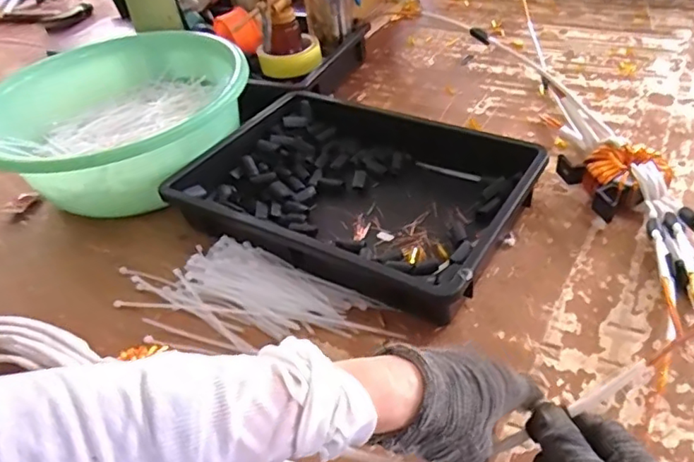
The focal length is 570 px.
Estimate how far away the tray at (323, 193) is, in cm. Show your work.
Edges: (169, 178), (471, 296)
Physical span ≈ 37.4 cm
Apparent span = √((471 − 169)² + (296 − 178)²) = 324 px
Depth = focal length × physical span ÷ apparent span = 570 × 37.4 ÷ 324 = 65.8 cm
